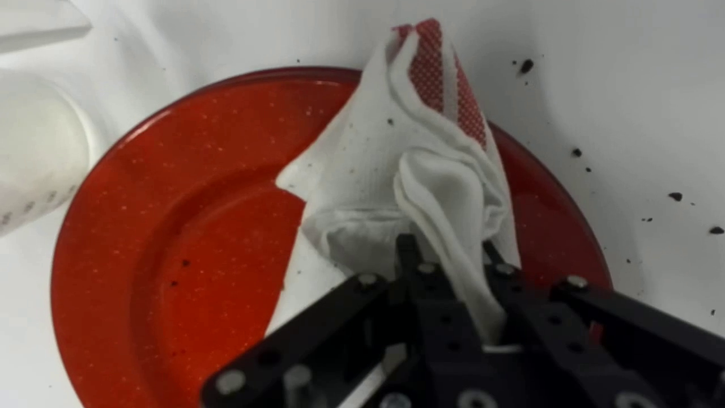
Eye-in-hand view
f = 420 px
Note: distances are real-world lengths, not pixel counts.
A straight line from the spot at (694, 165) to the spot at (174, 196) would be 22.5 centimetres long.
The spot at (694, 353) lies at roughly 9.5 centimetres from the camera.
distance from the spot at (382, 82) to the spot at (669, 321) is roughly 10.8 centimetres
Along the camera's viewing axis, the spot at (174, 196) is 18.8 centimetres out.
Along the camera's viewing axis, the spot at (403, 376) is 9.0 centimetres out.
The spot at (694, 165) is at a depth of 17.5 centimetres.
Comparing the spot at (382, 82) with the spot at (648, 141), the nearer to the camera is the spot at (382, 82).
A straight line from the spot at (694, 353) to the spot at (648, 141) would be 10.9 centimetres long.
